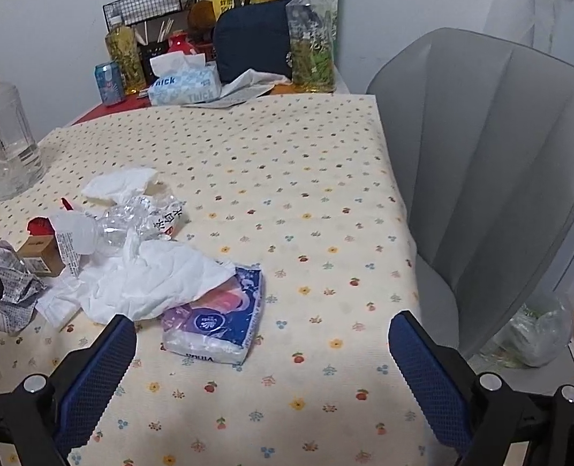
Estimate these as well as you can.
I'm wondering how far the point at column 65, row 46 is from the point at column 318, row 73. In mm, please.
1016 mm

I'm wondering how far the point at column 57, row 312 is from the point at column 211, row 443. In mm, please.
162 mm

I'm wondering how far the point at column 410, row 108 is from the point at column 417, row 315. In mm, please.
487 mm

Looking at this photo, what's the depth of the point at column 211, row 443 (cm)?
15.3 cm

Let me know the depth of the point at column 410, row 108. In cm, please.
57.7 cm

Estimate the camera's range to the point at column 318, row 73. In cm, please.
57.3 cm

